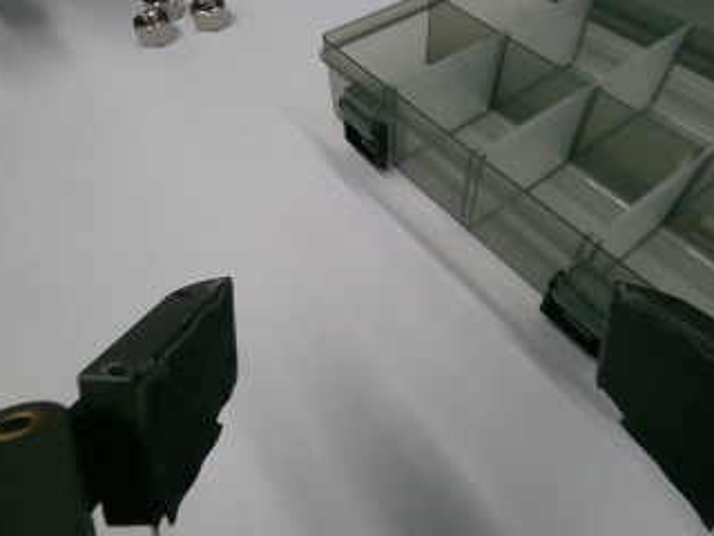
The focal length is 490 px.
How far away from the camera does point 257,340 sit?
181 millimetres

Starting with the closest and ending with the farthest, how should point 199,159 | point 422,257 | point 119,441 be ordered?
point 119,441 → point 422,257 → point 199,159

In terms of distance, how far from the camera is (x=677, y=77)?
9.03 inches

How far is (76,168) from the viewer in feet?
0.799

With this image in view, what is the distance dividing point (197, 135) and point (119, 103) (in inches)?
2.30

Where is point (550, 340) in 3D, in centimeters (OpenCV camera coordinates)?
(6.9, 2.6, 17.1)

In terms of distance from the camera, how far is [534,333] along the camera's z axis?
0.173 m

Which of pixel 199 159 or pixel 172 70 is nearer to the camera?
pixel 199 159

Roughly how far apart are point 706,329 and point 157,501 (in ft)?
0.275

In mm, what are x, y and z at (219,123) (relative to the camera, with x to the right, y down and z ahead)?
(-71, -75, 253)

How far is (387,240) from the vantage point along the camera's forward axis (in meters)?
0.202

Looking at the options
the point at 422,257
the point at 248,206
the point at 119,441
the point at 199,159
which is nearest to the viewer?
the point at 119,441

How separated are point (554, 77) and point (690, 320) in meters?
0.159

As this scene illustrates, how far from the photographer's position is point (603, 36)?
0.815 ft

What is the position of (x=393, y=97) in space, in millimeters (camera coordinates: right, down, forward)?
(14, -66, 188)

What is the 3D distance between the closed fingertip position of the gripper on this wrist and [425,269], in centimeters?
8.2

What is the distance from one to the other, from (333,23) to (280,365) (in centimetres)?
22.4

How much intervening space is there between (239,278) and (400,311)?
2.61 inches

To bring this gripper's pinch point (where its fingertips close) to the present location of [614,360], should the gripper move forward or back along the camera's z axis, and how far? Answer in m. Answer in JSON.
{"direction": "back", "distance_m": 0.022}

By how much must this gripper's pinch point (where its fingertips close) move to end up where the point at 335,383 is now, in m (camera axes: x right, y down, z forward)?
(-0.019, 0.034, 0.057)

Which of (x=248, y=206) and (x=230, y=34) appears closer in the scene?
(x=248, y=206)

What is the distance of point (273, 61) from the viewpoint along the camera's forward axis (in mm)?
280

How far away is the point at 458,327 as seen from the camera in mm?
177

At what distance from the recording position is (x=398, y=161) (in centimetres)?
21.6

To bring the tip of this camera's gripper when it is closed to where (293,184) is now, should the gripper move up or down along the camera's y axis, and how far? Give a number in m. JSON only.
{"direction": "up", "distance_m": 0.045}

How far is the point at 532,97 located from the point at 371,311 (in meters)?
0.124
